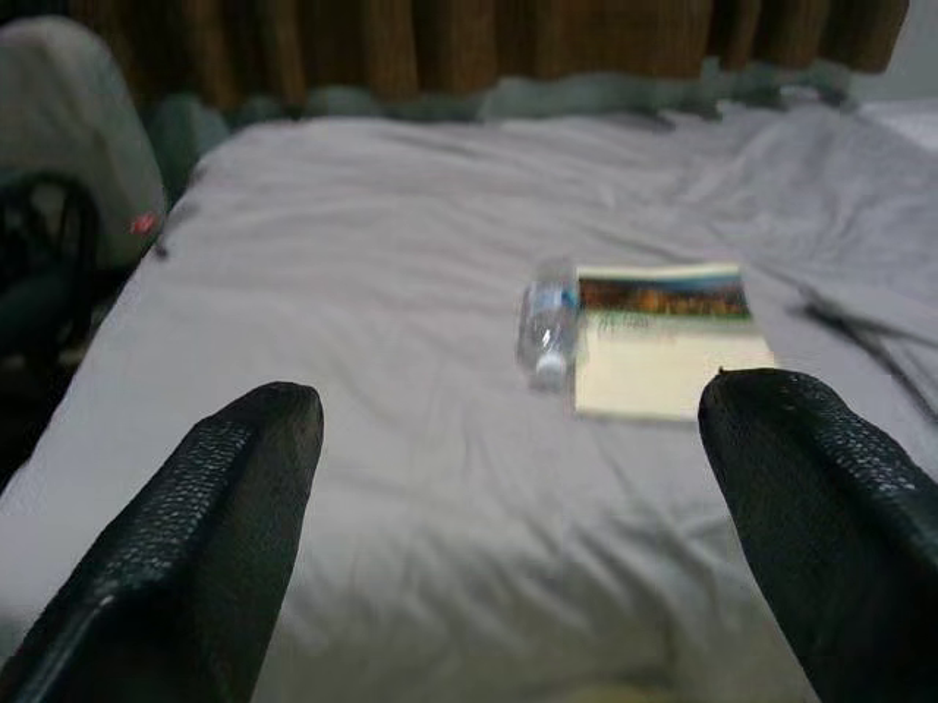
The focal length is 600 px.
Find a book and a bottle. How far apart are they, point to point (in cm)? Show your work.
Book: at (660, 328), depth ≈ 63.9 cm
Bottle: at (551, 299), depth ≈ 61.4 cm
Difference across the image ≈ 12.3 cm
Depth difference = 63.9 − 61.4 = 2.5 cm
Distance = √(difference across the image² + depth difference²) = √(12.3² + 2.5²) = 12.6 cm
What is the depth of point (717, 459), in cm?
9.7
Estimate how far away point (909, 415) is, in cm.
52.3
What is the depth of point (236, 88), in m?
1.055
